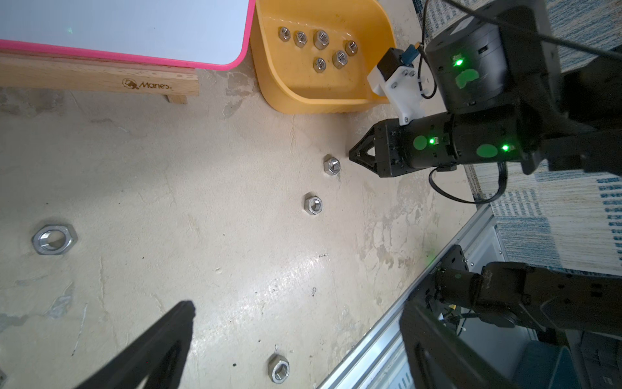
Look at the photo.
If this photo were flipped upside down, would the hex nut at <314, 206> appear below the larger nut at <340, 58>?
no
Swinging the camera right or left: which one points it more at the wooden stand at <44, 69>?
left
A graduated filter darkens the photo progressively toward its bottom edge. Which of the hex nut at <314, 206> or the larger nut at <340, 58> gets darkened more?
the hex nut
